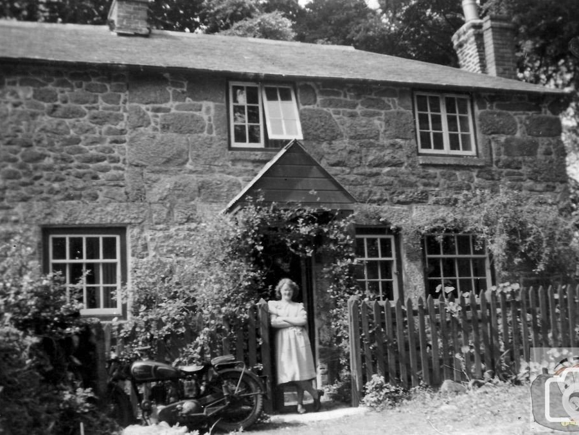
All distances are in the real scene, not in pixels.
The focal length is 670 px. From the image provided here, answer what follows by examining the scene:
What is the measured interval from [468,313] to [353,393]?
87.1 inches

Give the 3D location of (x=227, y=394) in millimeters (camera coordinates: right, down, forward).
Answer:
(-672, 1904, 7286)

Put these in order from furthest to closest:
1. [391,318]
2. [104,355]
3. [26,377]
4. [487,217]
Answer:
[487,217], [391,318], [104,355], [26,377]

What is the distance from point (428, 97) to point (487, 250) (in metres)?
3.08

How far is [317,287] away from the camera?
34.7 feet

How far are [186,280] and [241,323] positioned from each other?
6.16 ft

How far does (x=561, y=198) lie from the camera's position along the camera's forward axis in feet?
42.2

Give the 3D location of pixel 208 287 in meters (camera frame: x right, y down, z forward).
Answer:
(-1.13, 0.98, 9.47)

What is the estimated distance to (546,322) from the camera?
9.38 meters

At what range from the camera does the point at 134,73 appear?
11.3 meters

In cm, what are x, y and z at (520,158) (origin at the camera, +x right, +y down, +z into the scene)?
(441, -112, 1281)

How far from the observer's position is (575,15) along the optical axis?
18.3m

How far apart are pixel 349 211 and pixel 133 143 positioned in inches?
146

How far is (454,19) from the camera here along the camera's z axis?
797 inches

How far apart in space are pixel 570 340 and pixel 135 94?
7747 millimetres

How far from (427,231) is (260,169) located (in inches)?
126

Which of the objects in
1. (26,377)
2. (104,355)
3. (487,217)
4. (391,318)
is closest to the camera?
(26,377)

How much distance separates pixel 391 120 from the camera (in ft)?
40.5

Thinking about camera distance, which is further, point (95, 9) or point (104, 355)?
point (95, 9)

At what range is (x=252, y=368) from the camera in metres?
8.20

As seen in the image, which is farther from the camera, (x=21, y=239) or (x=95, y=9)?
(x=95, y=9)

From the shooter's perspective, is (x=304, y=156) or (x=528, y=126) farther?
(x=528, y=126)

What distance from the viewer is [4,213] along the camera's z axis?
34.0ft
